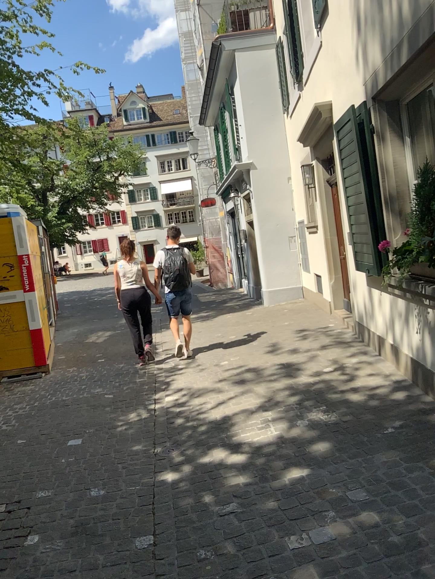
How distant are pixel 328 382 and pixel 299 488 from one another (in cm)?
179

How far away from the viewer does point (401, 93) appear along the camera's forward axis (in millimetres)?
3797

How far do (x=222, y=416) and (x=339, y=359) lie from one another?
1.58 meters

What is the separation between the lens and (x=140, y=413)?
14.4 feet

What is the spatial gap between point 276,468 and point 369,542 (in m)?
0.89

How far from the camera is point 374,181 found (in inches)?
165

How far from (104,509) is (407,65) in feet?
11.3

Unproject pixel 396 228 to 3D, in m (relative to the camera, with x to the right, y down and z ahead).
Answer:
(1.54, -0.51, 4.17)

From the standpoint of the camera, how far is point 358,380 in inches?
168

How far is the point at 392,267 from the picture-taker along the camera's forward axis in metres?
4.25

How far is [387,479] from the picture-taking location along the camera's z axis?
2623 millimetres

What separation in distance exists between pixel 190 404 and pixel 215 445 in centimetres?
100

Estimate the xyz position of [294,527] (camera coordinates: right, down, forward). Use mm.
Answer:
(373, 1174, 2369)

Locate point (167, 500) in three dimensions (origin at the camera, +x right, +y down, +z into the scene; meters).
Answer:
(-0.30, 1.25, 2.86)

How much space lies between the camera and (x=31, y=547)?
2.55 m

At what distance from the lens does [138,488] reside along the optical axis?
3051 millimetres

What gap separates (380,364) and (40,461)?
3077mm

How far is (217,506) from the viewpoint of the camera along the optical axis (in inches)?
106
